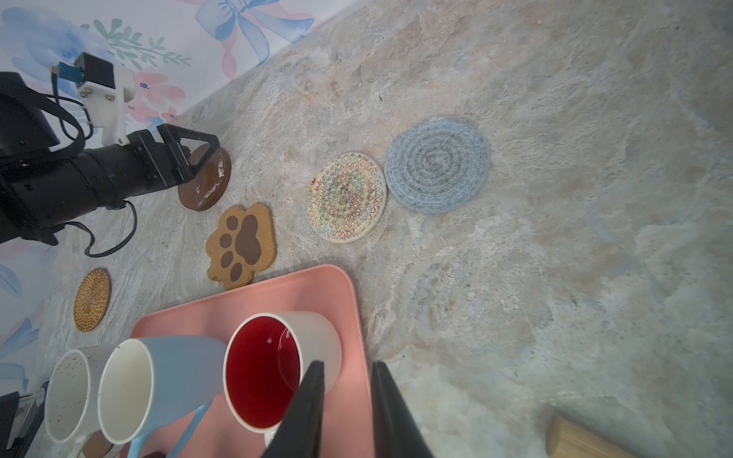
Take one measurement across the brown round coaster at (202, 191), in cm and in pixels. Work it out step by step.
Actual size ~ 10.6 cm
Opposite edges: (184, 206), (230, 163)
Apparent size = sqrt((230 - 184)**2 + (206 - 163)**2) = 63 px
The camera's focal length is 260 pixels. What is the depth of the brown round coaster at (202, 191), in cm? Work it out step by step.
Distance = focal length * actual size / apparent size = 260 * 10.6 / 63 = 43.7 cm
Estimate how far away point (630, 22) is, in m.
0.243
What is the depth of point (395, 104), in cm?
32.6
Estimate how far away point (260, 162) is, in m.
0.399
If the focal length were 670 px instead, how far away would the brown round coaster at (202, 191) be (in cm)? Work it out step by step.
Distance = focal length * actual size / apparent size = 670 * 10.6 / 63 = 112.7 cm
